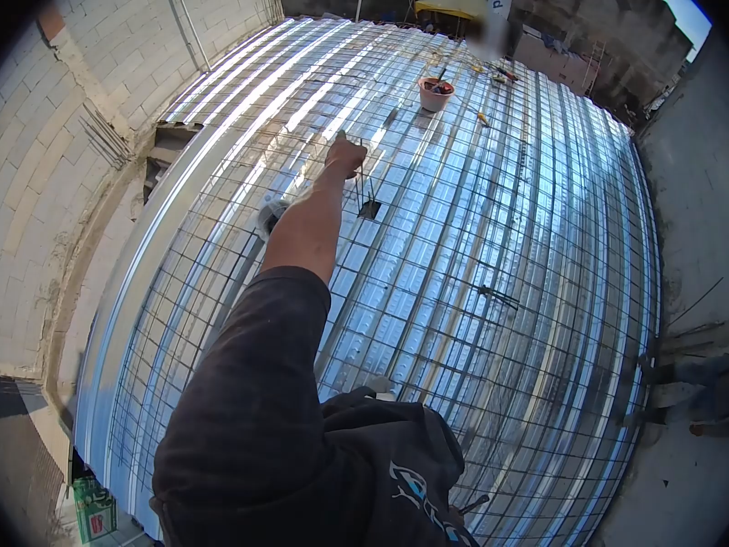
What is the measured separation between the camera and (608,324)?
1280mm

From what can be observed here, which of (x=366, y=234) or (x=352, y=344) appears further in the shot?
(x=366, y=234)

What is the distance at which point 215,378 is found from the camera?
5.74 inches

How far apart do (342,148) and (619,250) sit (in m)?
2.13

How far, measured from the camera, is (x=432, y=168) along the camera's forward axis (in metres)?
1.67

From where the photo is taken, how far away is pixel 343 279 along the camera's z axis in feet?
4.72

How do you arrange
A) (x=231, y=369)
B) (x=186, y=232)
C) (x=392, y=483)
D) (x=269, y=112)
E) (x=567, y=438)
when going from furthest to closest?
(x=269, y=112), (x=186, y=232), (x=567, y=438), (x=392, y=483), (x=231, y=369)

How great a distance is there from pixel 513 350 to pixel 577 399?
59.5 cm

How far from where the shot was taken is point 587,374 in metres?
1.20

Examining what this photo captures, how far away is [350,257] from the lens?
1482 millimetres

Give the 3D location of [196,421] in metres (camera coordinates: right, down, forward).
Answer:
(-0.091, 0.078, 0.114)

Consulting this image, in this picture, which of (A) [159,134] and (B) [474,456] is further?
(A) [159,134]

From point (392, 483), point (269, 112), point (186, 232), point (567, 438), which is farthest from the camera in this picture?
point (269, 112)

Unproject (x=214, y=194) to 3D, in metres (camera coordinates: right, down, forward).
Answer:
(-1.015, -0.544, 1.649)

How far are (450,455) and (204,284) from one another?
1.53 meters

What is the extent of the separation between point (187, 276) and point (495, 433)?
194.6 centimetres

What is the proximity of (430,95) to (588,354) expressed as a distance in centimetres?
200.6

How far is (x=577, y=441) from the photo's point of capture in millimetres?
1069

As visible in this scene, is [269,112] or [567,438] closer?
[567,438]

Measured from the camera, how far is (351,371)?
1300 mm

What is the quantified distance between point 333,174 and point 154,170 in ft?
9.44

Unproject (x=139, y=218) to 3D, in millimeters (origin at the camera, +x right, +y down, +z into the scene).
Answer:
(-1768, -456, 1646)

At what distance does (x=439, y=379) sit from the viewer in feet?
4.13
